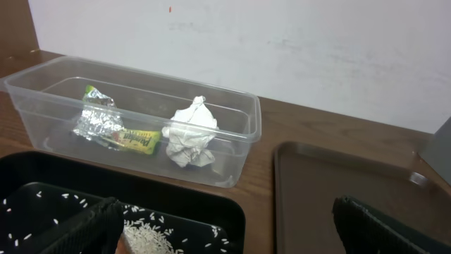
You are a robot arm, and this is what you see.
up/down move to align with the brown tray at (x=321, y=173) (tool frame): down by 7in
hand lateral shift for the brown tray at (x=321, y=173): right by 6in
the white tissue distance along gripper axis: 7in
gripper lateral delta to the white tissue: left by 2in
